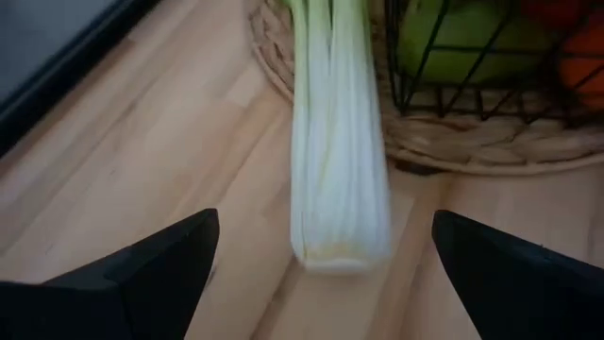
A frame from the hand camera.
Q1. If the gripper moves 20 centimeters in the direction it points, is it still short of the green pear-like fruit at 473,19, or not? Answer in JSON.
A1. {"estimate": false}

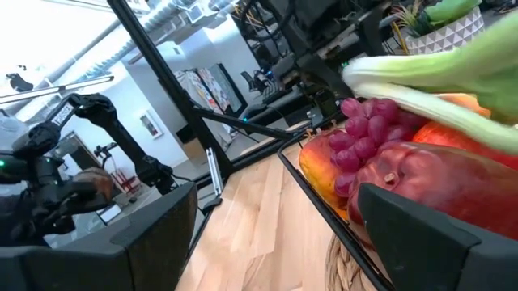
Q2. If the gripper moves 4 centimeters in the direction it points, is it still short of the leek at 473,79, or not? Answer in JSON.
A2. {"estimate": true}

